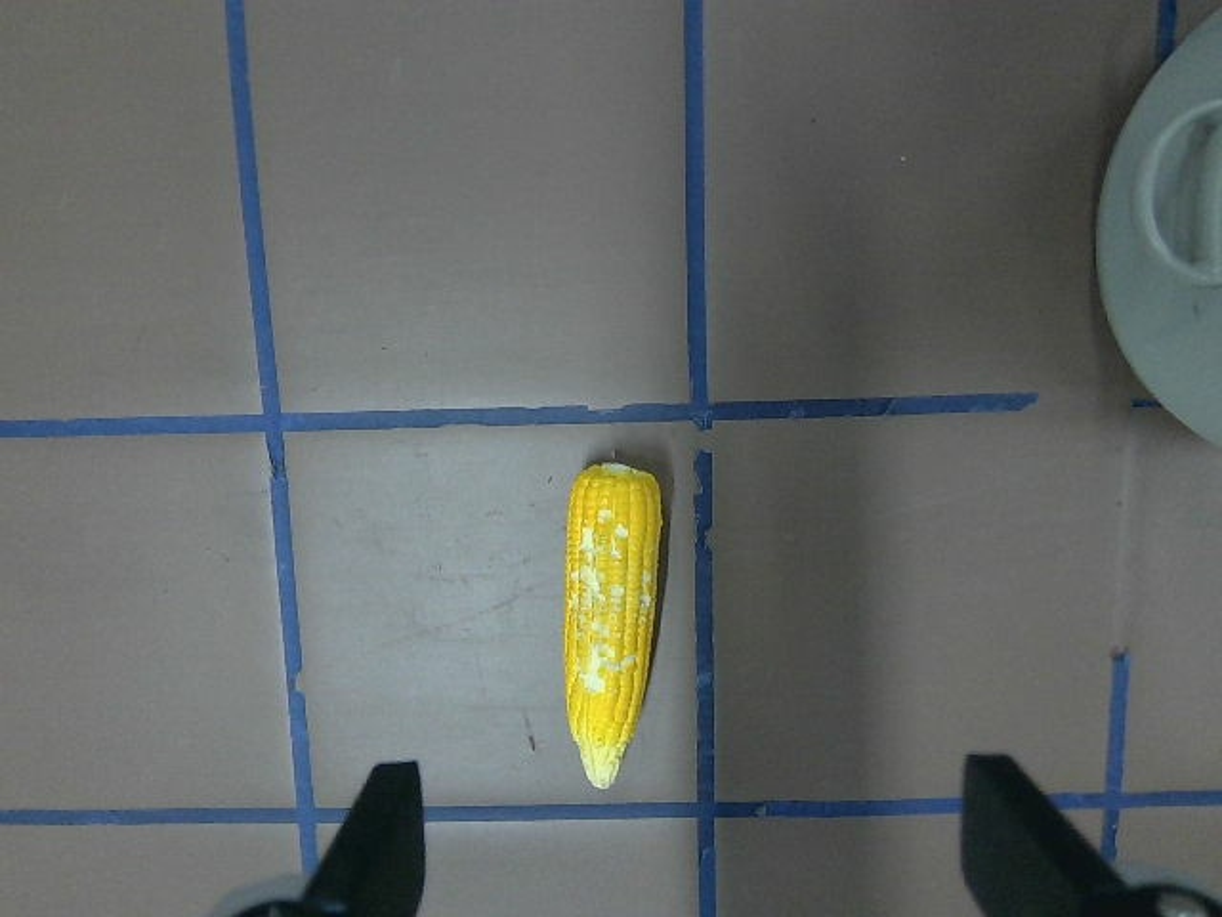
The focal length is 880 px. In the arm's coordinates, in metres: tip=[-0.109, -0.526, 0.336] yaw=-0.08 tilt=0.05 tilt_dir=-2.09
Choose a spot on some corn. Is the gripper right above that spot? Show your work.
Corn: at (617, 501)
Going straight down, the gripper lands at: (652, 483)
Error right in the image ~ -0.019 m
Error up in the image ~ -0.007 m
Image right, in the arm's axes = (cos(yaw), sin(yaw)) = (cos(-0.08), sin(-0.08)) = (0.997, -0.080)
Image up, in the arm's axes = (-sin(yaw), cos(yaw)) = (0.080, 0.997)
Move = error right * image right + error up * image up = -0.019 * (0.997, -0.080) + (-0.007) * (0.080, 0.997) = (-0.020, -0.005) m
Target = tip + move = (-0.109, -0.526) + (-0.020, -0.005) = (-0.129, -0.531) m
Distance to move = sqrt((-0.020)**2 + (-0.005)**2) = 0.021 m
Lined up (within 0.02 m)? 0.021 >= 0.02, so no
